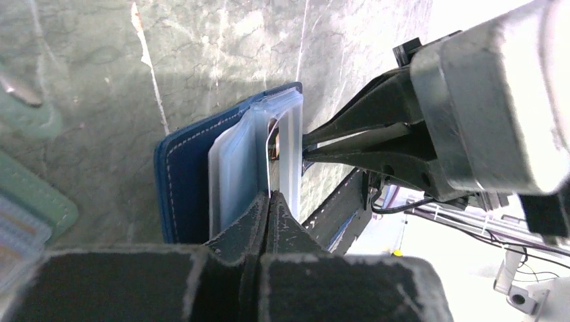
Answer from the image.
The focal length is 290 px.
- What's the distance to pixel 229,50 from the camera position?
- 0.158 meters
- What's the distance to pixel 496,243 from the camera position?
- 0.686 meters
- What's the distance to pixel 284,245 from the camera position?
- 0.080 meters
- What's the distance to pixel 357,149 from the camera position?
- 0.180 meters
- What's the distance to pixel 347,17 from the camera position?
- 0.263 meters
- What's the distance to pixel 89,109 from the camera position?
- 0.108 meters
